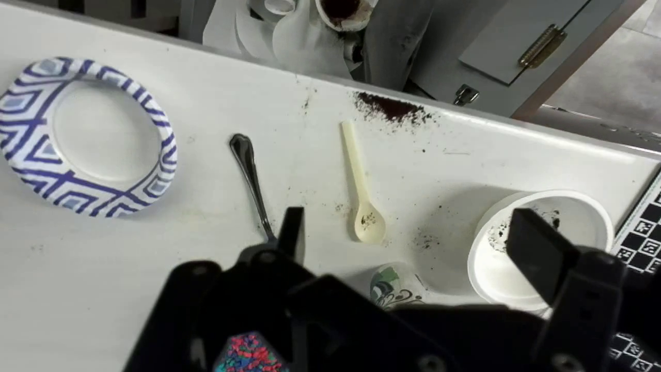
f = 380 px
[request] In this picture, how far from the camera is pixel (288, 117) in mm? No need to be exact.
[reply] Around 377mm
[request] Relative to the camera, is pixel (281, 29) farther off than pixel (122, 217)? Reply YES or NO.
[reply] YES
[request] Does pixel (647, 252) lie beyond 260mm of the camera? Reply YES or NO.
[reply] YES
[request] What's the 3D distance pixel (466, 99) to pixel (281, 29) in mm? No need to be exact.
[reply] Around 422mm
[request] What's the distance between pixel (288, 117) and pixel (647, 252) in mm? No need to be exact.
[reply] Around 464mm
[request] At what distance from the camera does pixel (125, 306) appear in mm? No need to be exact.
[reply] Around 467mm
